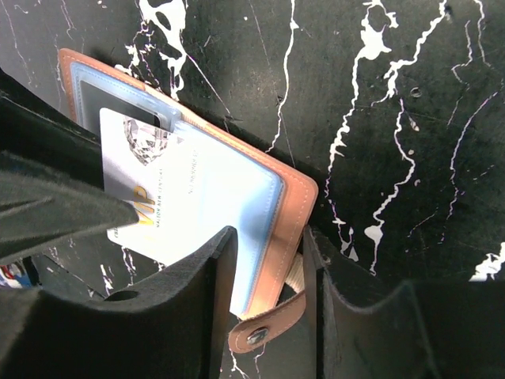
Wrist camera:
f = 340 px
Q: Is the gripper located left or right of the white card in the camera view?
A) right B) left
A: A)
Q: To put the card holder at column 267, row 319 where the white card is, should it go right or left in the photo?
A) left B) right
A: A)
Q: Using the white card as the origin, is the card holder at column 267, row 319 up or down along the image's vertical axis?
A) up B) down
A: B)
